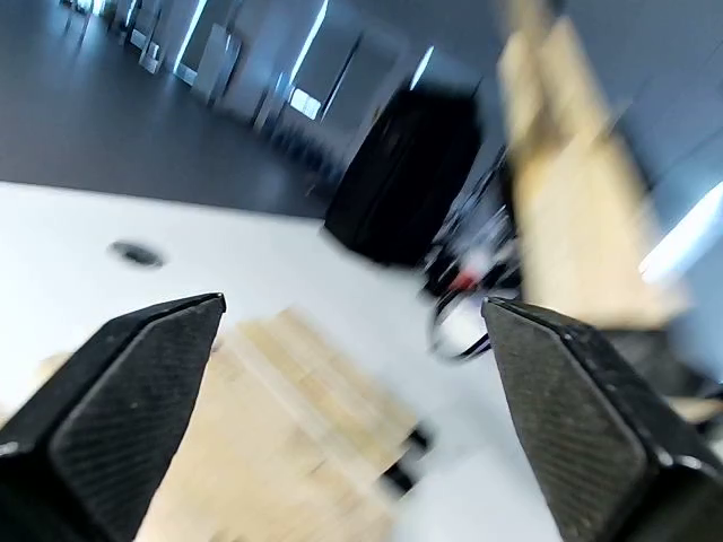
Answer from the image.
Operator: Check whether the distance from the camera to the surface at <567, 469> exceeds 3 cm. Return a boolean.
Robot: true
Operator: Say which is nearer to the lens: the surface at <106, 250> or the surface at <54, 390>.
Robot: the surface at <54, 390>
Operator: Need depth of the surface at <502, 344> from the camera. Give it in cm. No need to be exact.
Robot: ~9 cm
